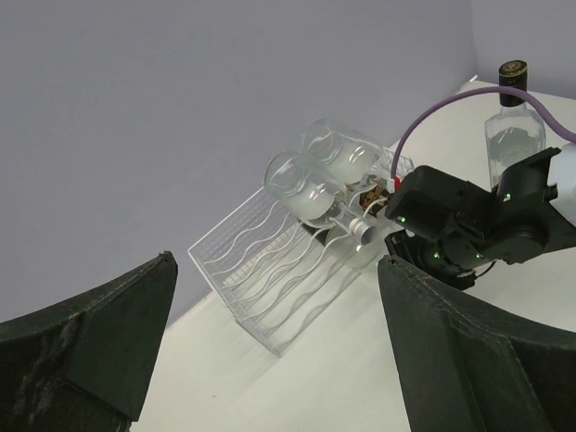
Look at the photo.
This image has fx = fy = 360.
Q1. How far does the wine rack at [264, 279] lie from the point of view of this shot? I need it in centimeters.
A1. Estimated at 73.4 cm.

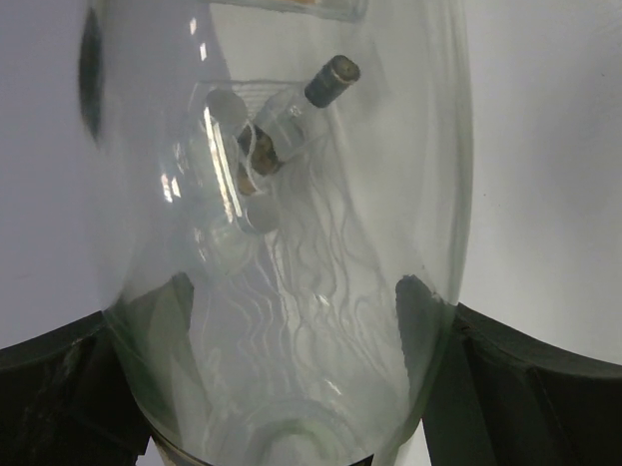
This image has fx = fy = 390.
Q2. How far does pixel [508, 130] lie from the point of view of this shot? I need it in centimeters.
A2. Estimated at 27.6 cm.

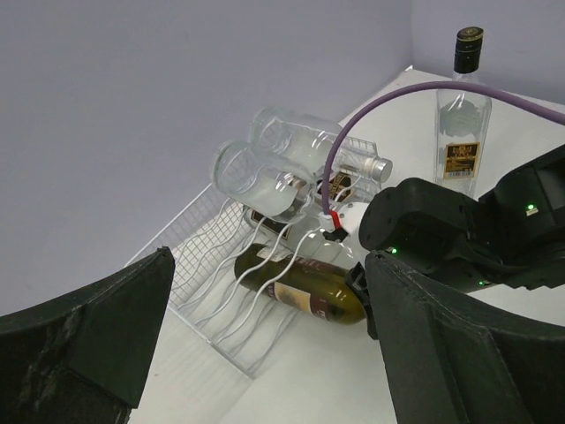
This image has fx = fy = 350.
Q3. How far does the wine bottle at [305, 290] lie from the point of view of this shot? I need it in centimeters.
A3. Estimated at 47.1 cm.

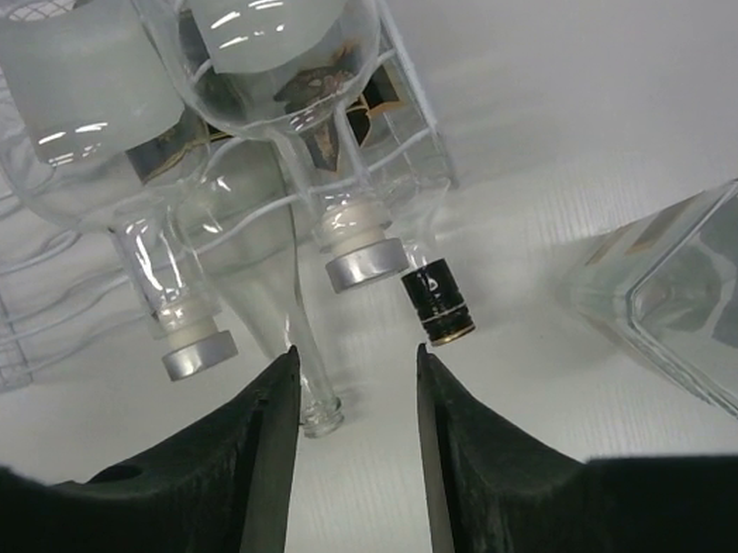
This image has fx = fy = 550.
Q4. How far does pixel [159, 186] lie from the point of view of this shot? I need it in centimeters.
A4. Estimated at 26.1 cm.

